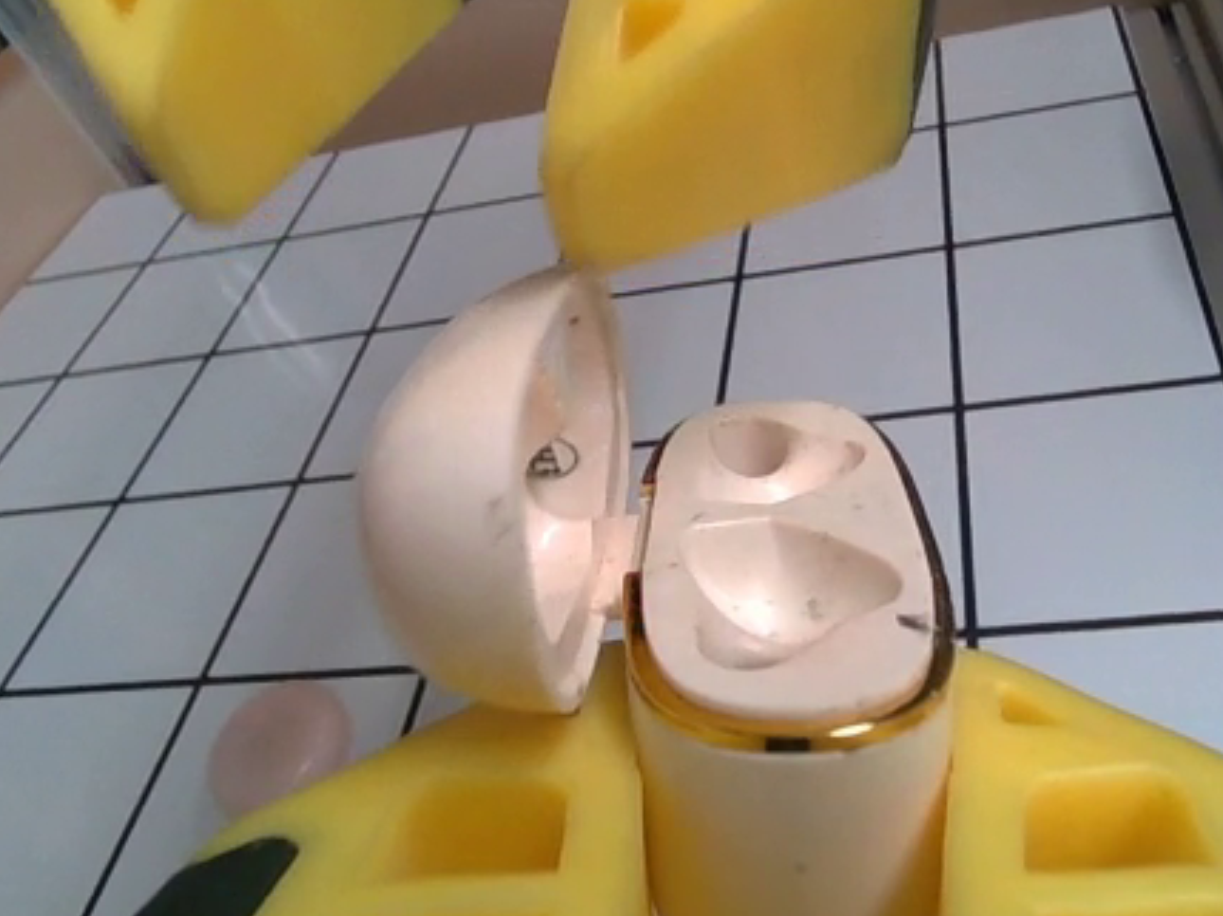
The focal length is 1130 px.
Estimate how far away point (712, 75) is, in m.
0.085
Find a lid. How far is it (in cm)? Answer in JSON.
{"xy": [496, 530], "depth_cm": 6.6}
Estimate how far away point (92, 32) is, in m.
0.085
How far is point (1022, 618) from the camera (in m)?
0.368
